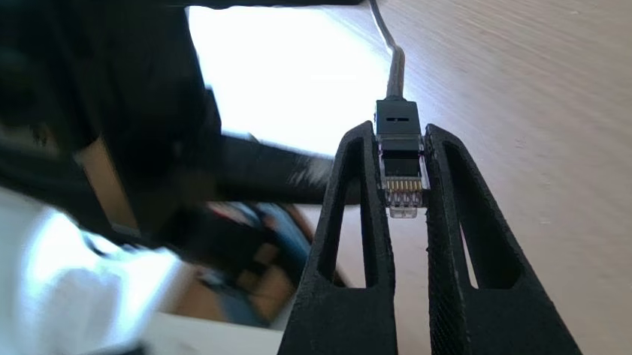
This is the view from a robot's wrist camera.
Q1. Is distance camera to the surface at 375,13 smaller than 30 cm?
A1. Nope.

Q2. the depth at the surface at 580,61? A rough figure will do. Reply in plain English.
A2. The depth is 35 cm.

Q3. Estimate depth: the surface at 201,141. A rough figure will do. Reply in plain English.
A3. 19 cm from the camera.

